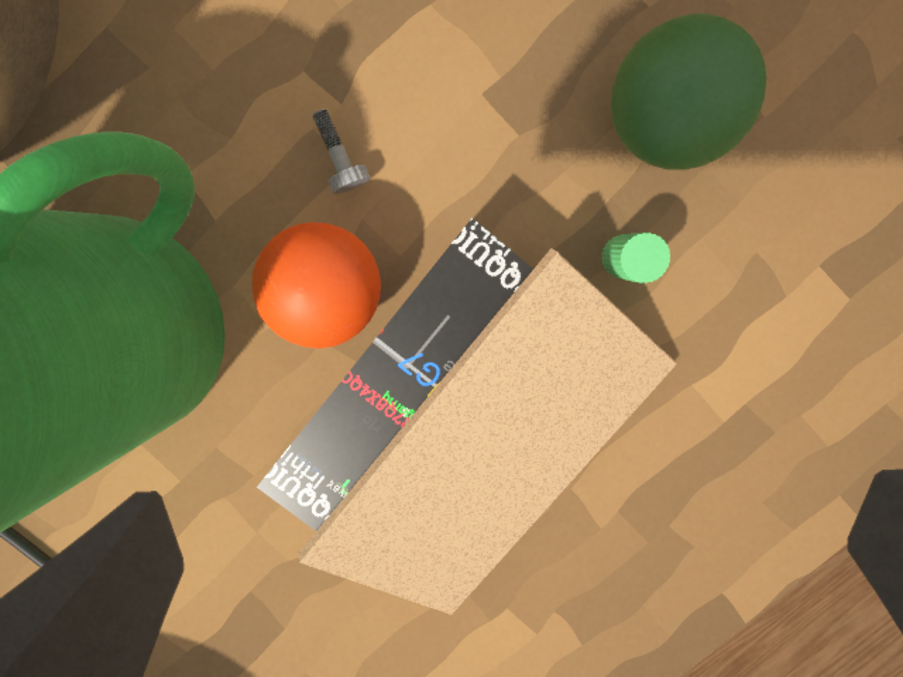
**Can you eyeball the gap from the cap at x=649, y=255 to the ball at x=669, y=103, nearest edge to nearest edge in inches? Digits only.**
0.9

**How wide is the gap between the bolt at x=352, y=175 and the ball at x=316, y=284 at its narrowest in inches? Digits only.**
0.5

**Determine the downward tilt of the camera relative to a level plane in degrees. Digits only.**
81

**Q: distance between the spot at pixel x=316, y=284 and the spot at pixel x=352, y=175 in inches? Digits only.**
1.8

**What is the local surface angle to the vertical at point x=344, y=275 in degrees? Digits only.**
51

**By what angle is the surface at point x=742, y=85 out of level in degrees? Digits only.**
23

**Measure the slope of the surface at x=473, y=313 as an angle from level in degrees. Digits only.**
0

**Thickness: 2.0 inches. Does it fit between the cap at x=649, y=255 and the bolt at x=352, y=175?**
Yep.

